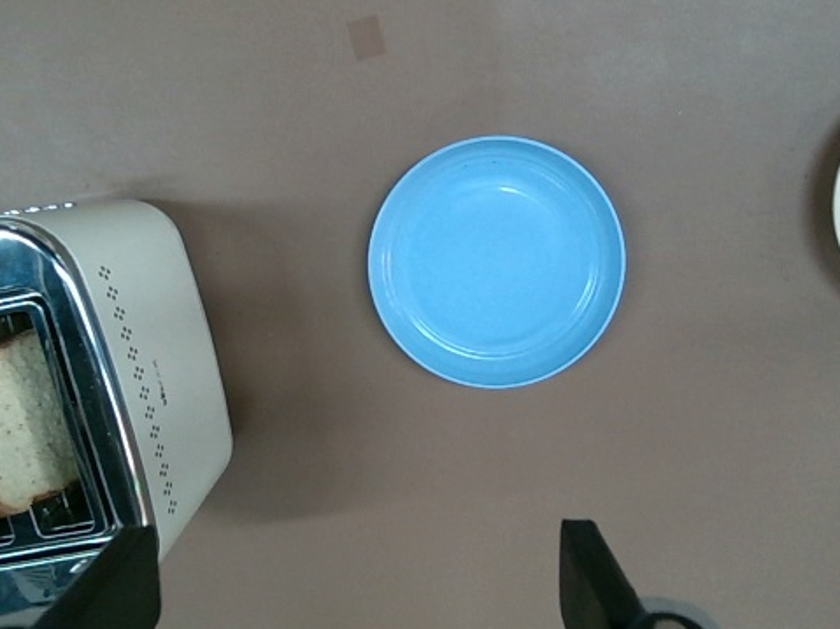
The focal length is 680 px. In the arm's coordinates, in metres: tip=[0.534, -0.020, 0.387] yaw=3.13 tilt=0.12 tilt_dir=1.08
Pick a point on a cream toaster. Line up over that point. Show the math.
Cream toaster: at (149, 363)
Where the gripper would land: (421, 264)
Error right in the image: about -0.173 m
Error up in the image: about -0.042 m
Image right, in the arm's axes = (cos(yaw), sin(yaw)) = (cos(3.13), sin(3.13)) = (-1.000, 0.012)
Image up, in the arm's axes = (-sin(yaw), cos(yaw)) = (-0.012, -1.000)
Move = error right * image right + error up * image up = -0.173 * (-1.000, 0.012) + (-0.042) * (-0.012, -1.000) = (0.174, 0.040) m
Goal = tip + move = (0.534, -0.020) + (0.174, 0.040) = (0.708, 0.020) m
Length of the move = sqrt(0.174^2 + 0.040^2) = 0.179 m
Lined up before the move (within 0.02 m)? 0.179 >= 0.02, so no
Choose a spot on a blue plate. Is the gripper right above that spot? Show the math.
Blue plate: at (500, 258)
Where the gripper would land: (421, 264)
Error right in the image: about 0.063 m
Error up in the image: about 0.003 m
Image right, in the arm's axes = (cos(yaw), sin(yaw)) = (cos(3.13), sin(3.13)) = (-1.000, 0.012)
Image up, in the arm's axes = (-sin(yaw), cos(yaw)) = (-0.012, -1.000)
Move = error right * image right + error up * image up = 0.063 * (-1.000, 0.012) + 0.003 * (-0.012, -1.000) = (-0.063, -0.002) m
Goal = tip + move = (0.534, -0.020) + (-0.063, -0.002) = (0.471, -0.022) m
Length of the move = sqrt((-0.063)^2 + (-0.002)^2) = 0.063 m
Lined up (within 0.02 m)? 0.063 >= 0.02, so no
